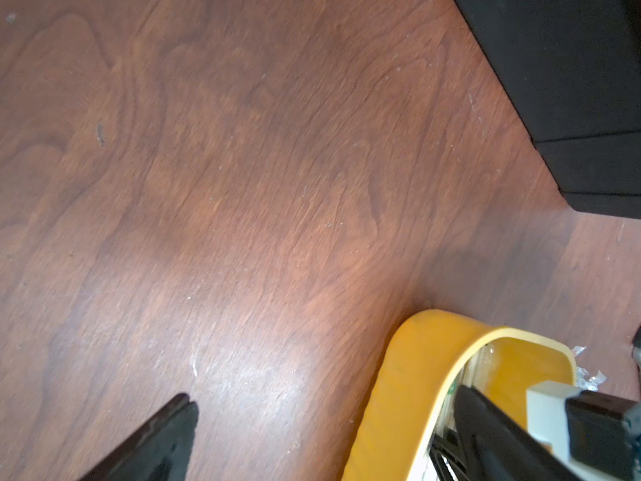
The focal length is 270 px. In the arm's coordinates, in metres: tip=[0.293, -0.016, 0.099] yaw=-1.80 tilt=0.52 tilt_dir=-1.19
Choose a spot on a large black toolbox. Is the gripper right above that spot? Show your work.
Large black toolbox: pixel (607, 64)
Spot straight below the gripper: (272, 303)
Gap right in the image ≈ 0.186 m
Gap up in the image ≈ 0.132 m
Image right, in the arm's axes = (cos(yaw), sin(yaw)) = (cos(-1.80), sin(-1.80)) = (-0.227, -0.974)
Image up, in the arm's axes = (-sin(yaw), cos(yaw)) = (0.974, -0.227)
Move = gap right × image right + gap up × image up = 0.186 × (-0.227, -0.974) + 0.132 × (0.974, -0.227) = (0.086, -0.211) m
Target = tip + move = (0.293, -0.016) + (0.086, -0.211) = (0.379, -0.227) m
Distance to move = √(0.086² + (-0.211)²) = 0.228 m
Lined up (within 0.02 m)? 0.228 ≥ 0.02, so no
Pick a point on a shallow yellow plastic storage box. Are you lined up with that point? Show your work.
Shallow yellow plastic storage box: pixel (439, 339)
Spot straight below the gripper: (272, 303)
Gap right in the image ≈ 0.098 m
Gap up in the image ≈ -0.025 m
Image right, in the arm's axes = (cos(yaw), sin(yaw)) = (cos(-1.80), sin(-1.80)) = (-0.227, -0.974)
Image up, in the arm's axes = (-sin(yaw), cos(yaw)) = (0.974, -0.227)
Move = gap right × image right + gap up × image up = 0.098 × (-0.227, -0.974) + (-0.025) × (0.974, -0.227) = (-0.047, -0.090) m
Target = tip + move = (0.293, -0.016) + (-0.047, -0.090) = (0.246, -0.106) m
Distance to move = √((-0.047)² + (-0.090)²) = 0.102 m
Lined up (within 0.02 m)? 0.102 ≥ 0.02, so no
